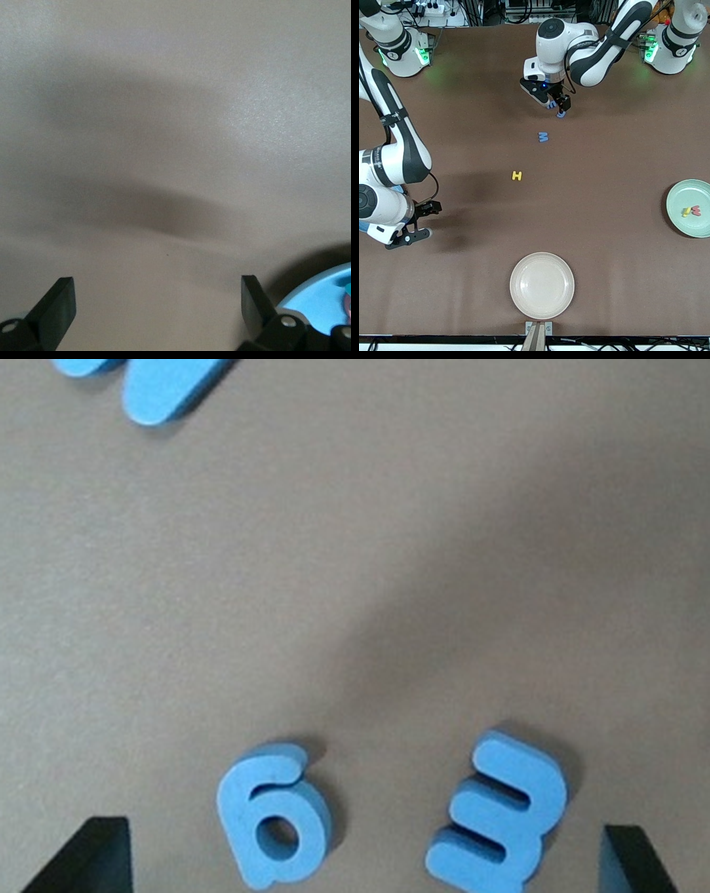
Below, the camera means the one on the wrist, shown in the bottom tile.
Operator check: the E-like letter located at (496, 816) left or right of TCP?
Right!

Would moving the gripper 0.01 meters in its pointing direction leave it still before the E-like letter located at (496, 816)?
yes

